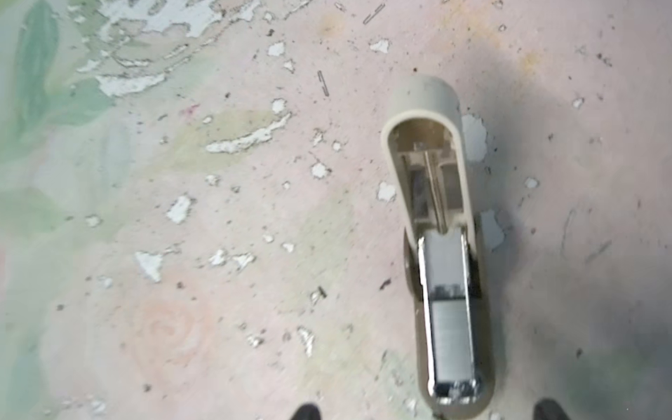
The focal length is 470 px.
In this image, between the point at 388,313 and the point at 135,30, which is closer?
the point at 388,313

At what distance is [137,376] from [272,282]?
0.066m

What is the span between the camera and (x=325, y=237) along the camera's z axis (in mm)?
199

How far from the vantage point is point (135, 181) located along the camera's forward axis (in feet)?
0.758

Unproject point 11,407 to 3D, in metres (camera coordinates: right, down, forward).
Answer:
(-0.132, 0.075, 0.235)

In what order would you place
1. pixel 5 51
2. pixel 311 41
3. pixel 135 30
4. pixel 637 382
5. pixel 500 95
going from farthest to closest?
pixel 5 51 > pixel 135 30 > pixel 311 41 > pixel 500 95 > pixel 637 382

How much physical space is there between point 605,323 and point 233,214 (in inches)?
6.00

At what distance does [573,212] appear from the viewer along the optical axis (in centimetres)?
16.9

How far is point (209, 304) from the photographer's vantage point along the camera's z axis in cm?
21.2

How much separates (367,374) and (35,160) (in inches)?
7.18

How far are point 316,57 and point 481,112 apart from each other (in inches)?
3.03

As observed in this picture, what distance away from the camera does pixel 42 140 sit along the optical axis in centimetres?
25.0

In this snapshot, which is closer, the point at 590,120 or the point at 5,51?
the point at 590,120

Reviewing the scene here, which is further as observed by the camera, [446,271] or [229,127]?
[229,127]

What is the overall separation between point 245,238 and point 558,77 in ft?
0.471

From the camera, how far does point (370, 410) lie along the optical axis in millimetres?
186

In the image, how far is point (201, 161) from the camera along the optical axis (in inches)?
8.74

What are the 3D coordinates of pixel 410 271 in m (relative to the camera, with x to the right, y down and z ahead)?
(0.029, 0.021, 0.176)

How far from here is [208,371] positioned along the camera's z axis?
0.209 meters

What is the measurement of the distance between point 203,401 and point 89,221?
91mm

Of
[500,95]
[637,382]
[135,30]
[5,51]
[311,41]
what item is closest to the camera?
[637,382]

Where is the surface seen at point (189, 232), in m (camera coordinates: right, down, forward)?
(-0.060, 0.008, 0.219)

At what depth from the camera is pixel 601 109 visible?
169 millimetres
